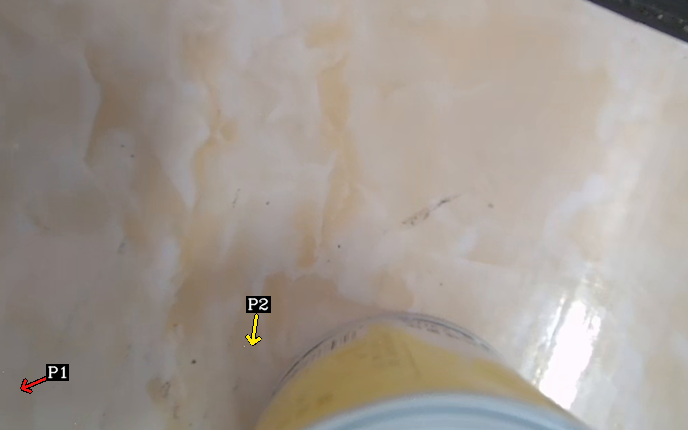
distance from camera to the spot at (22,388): 12cm.
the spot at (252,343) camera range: 12cm.
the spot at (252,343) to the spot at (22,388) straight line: 6cm.
